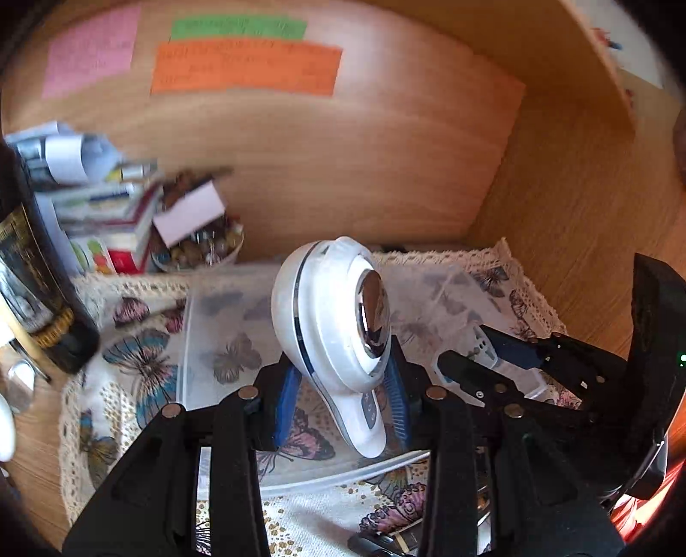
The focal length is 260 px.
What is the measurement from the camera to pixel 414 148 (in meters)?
0.33

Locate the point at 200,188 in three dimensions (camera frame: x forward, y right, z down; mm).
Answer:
(211, -134, -82)

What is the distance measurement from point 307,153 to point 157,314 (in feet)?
0.80

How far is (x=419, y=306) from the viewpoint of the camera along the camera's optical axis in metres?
0.31

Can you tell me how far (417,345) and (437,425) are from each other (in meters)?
0.20

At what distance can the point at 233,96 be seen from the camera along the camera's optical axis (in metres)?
0.21

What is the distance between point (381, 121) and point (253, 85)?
0.527 feet

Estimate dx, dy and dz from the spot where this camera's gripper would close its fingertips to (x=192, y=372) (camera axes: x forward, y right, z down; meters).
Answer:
(0.052, -0.125, 0.045)

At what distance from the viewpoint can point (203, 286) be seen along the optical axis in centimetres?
23.9

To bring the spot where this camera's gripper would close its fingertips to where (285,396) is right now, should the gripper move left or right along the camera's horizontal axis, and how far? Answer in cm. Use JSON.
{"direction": "left", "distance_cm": 1.9}

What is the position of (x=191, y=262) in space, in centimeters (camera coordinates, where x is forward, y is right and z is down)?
(22.7, -14.9, -1.4)

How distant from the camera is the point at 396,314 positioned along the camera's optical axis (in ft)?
0.95

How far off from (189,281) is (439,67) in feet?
1.27

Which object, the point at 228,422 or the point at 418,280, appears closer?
the point at 228,422

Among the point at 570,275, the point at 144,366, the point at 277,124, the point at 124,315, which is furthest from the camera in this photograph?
the point at 570,275

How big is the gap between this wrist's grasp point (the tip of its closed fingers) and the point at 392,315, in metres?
0.17

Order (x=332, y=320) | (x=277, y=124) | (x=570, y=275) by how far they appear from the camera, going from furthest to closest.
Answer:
(x=570, y=275), (x=277, y=124), (x=332, y=320)

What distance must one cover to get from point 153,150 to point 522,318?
21.33 inches

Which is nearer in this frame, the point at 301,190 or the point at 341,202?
the point at 301,190

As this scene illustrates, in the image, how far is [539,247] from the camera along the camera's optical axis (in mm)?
324

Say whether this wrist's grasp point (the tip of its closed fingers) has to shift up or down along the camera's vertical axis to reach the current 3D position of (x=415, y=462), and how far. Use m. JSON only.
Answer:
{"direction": "down", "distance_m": 0.113}

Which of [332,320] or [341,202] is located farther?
[341,202]

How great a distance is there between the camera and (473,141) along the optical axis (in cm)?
33.6

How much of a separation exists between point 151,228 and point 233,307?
11.9cm

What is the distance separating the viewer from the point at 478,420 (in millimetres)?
66

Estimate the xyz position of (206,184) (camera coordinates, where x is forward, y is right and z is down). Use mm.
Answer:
(213, -129, -87)

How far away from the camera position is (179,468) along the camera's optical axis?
0.04 meters
